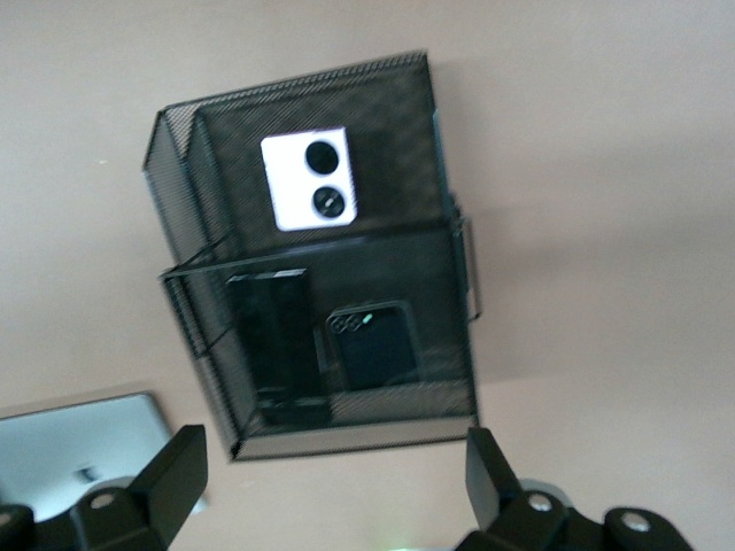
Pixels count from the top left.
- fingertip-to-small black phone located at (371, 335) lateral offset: Right: 14 millimetres.
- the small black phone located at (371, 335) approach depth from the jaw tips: 222 millimetres.
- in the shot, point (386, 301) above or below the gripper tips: Above.
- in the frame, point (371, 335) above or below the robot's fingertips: Above.
